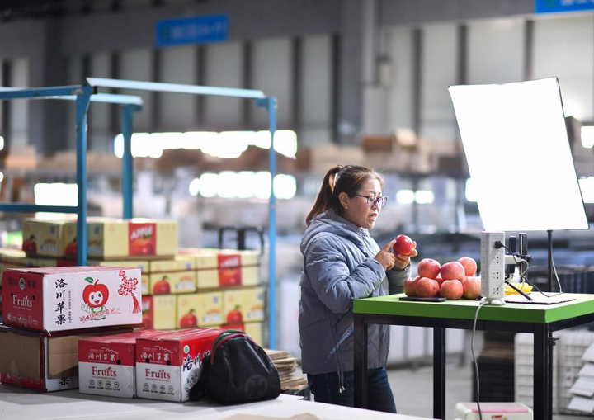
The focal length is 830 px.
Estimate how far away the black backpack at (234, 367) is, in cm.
321.9
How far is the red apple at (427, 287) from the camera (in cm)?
322.1
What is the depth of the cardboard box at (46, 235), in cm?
549.6
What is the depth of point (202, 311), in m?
6.086
